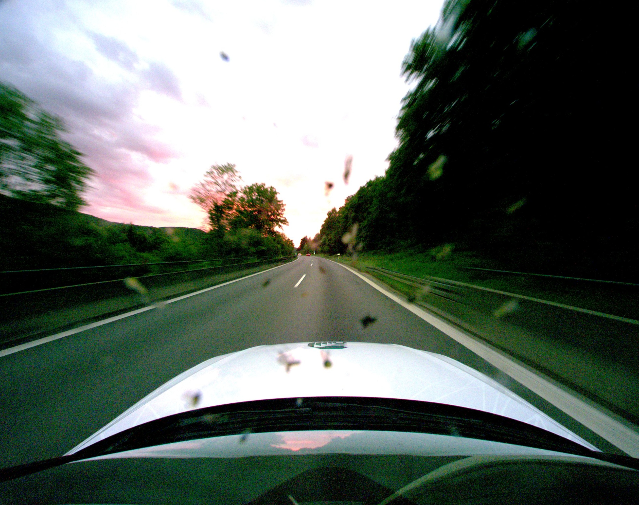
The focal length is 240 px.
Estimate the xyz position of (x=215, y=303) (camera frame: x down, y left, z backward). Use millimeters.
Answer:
(1608, 3357, -7420)

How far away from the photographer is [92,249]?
118 feet

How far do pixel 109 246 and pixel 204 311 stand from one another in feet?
148

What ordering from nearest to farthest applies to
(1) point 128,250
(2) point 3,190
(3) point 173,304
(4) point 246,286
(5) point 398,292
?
1. (3) point 173,304
2. (5) point 398,292
3. (4) point 246,286
4. (2) point 3,190
5. (1) point 128,250

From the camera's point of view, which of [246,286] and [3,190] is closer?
[246,286]

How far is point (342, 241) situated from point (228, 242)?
38.1 metres

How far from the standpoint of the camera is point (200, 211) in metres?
30.1

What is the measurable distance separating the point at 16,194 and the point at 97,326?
3575 cm

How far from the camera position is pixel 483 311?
440cm

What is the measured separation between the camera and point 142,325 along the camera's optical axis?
17.0 ft

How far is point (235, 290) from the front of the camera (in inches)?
404

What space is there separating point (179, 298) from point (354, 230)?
46.2 m

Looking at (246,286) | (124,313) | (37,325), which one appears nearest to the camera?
(37,325)

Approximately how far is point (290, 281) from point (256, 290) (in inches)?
120

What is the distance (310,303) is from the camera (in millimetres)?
7442

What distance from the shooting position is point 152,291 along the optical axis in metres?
7.78

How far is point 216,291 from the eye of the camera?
32.8ft

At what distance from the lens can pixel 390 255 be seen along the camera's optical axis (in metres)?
24.8

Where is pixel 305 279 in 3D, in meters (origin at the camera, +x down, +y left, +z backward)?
(1.66, 1.07, -14.13)

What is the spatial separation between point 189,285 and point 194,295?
40.3 inches

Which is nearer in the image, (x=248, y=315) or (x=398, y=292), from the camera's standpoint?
(x=248, y=315)

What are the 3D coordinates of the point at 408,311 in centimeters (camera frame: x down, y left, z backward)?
(155, -221, -626)

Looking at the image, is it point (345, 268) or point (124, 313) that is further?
point (345, 268)
